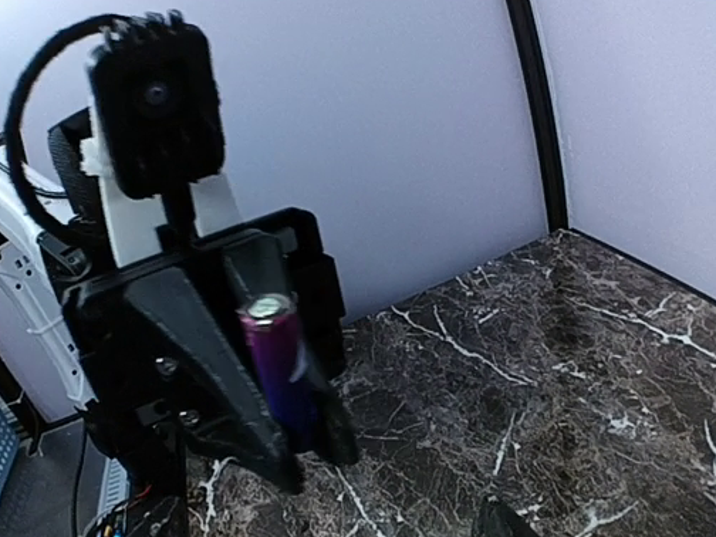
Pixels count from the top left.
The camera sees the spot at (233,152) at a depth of 25.8 inches.
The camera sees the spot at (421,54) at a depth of 27.4 inches.
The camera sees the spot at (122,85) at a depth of 4.7 inches.
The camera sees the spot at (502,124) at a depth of 30.8 inches.
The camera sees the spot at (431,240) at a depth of 32.0 inches.
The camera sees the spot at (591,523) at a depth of 13.9 inches.
